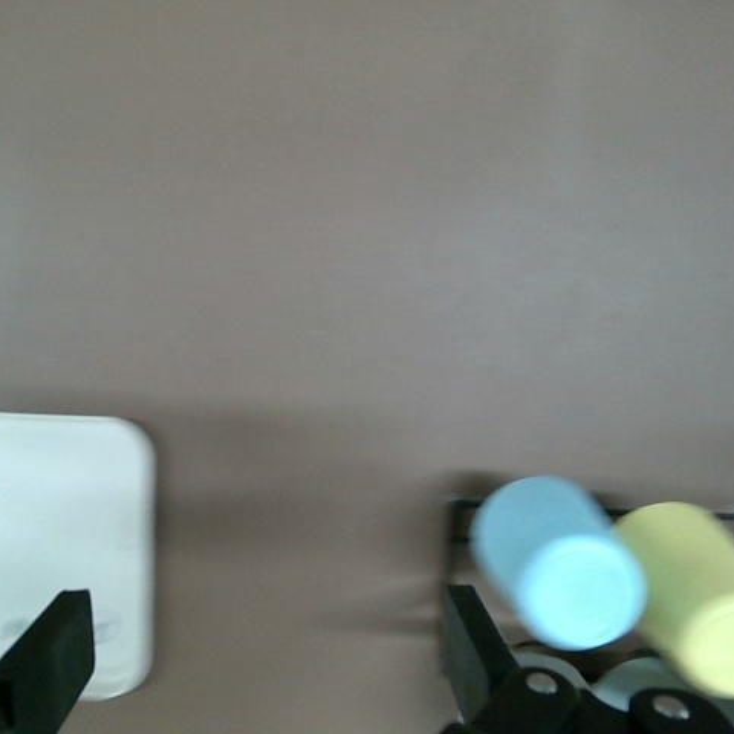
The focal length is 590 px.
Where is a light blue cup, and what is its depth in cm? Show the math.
Location: (546, 549)
Edge pixels: (502, 488), (616, 637)
Size in the image = √((616 − 502)² + (637 − 488)²) = 188 px
Physical size ≈ 9.9 cm
Depth = focal length × physical size ÷ size in the image = 590 × 9.9 ÷ 188 = 31.1 cm
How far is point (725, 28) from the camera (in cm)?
41.7
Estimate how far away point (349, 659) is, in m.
0.456
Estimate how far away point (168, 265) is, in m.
0.449
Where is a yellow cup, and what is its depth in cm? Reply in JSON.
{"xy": [717, 618], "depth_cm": 27.9}
